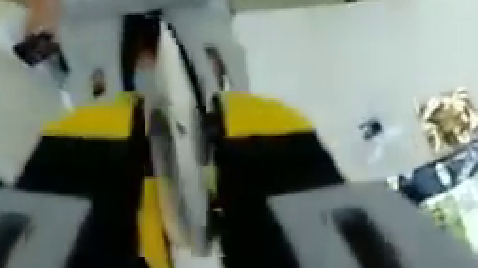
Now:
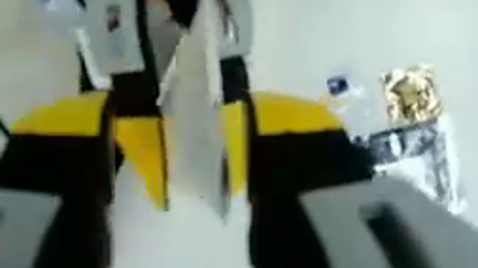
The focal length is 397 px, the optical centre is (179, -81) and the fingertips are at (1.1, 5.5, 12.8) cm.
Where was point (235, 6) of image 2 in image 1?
[226, 57]
